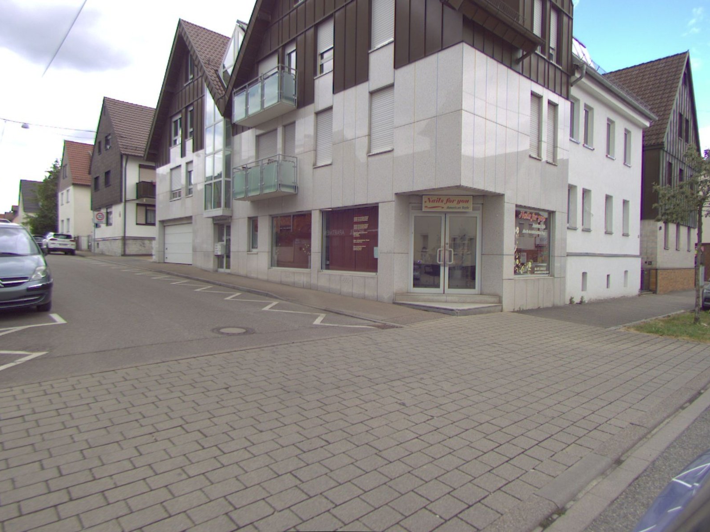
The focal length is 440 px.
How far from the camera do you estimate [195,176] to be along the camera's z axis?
827 inches

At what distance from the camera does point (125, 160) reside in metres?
30.7

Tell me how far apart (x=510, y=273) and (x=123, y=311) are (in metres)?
9.27

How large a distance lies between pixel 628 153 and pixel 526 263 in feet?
32.4

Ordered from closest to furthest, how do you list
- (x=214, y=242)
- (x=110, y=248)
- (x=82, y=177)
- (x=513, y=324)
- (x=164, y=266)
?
(x=513, y=324) → (x=214, y=242) → (x=164, y=266) → (x=110, y=248) → (x=82, y=177)

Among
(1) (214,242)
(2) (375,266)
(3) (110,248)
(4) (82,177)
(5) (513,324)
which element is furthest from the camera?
(4) (82,177)

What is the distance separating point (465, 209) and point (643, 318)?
5.18 metres

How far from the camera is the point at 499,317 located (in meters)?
10.2

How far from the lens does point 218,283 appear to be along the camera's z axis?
15056 millimetres

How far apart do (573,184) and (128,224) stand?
28.7m

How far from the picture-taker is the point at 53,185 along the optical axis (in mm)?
56514

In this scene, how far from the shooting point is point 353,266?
44.3 feet

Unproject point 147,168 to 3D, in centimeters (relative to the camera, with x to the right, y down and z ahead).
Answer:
(-1545, -698, 3202)

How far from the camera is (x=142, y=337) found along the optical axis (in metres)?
6.62

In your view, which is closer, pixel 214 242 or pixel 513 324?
pixel 513 324

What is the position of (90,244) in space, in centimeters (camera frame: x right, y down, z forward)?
(-2335, -180, 3771)

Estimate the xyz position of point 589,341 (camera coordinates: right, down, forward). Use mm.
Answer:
(4162, 1288, 8070)

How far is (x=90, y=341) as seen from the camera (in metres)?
6.21

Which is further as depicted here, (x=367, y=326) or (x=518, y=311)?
(x=518, y=311)

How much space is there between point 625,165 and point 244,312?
16.2 m

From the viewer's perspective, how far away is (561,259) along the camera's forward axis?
13.8 m

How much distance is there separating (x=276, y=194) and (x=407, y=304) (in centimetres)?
687

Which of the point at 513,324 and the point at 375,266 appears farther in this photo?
the point at 375,266
